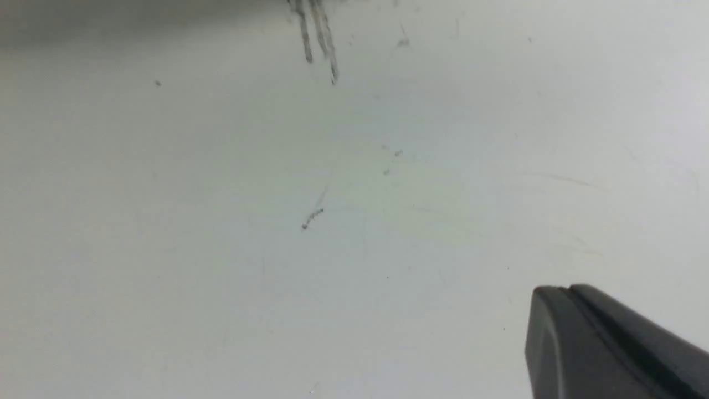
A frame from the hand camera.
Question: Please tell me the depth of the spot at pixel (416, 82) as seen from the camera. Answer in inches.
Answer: 11.9 inches.

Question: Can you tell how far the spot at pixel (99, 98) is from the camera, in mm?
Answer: 332 millimeters.

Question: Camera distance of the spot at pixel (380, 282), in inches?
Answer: 11.3 inches.

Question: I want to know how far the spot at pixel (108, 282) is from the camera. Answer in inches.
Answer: 12.3 inches.

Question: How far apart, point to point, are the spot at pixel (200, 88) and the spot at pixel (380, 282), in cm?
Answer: 16.8 centimeters.

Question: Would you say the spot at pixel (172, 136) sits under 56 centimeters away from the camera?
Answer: Yes.

